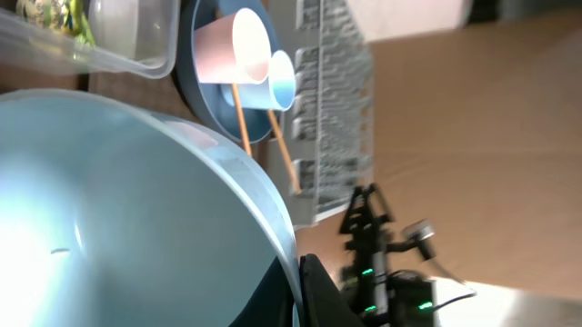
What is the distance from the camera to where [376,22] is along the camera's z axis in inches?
36.77

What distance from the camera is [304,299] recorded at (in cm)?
6.8

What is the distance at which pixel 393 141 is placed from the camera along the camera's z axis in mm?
1006

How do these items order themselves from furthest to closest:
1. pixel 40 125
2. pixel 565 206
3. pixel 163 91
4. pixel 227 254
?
pixel 565 206 → pixel 163 91 → pixel 227 254 → pixel 40 125

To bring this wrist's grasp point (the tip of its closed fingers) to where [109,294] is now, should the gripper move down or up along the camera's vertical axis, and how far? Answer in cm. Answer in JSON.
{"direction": "down", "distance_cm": 2.5}

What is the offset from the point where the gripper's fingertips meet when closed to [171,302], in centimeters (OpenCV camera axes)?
(-5.5, 3.0, 4.0)

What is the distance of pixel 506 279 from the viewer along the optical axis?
2.801 feet

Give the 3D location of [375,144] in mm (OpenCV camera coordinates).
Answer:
(285, -67, 1032)

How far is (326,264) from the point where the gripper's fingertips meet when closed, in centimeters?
80.6

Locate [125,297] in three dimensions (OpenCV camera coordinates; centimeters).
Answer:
(-7.7, 6.1, 13.4)

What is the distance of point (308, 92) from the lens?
498 mm

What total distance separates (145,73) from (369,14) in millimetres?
872

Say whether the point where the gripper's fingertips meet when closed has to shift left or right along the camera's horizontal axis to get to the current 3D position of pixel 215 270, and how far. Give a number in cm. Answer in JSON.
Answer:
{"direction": "left", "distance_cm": 3.4}

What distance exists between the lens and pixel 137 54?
0.695ft

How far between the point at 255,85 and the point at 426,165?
77.1 centimetres

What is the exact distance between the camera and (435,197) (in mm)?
947

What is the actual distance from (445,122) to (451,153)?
0.330 ft

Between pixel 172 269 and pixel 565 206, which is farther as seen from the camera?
pixel 565 206

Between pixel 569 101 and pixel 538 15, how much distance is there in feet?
0.86

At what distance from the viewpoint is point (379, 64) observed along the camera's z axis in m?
1.02

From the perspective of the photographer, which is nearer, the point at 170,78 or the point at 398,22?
the point at 170,78

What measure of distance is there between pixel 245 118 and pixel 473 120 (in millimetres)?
783

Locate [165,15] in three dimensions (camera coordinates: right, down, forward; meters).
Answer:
(-0.090, -0.105, 0.207)

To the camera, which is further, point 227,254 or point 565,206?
point 565,206

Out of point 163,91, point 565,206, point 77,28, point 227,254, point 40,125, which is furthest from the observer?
point 565,206

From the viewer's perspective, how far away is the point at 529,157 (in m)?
0.84

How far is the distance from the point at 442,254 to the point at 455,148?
338mm
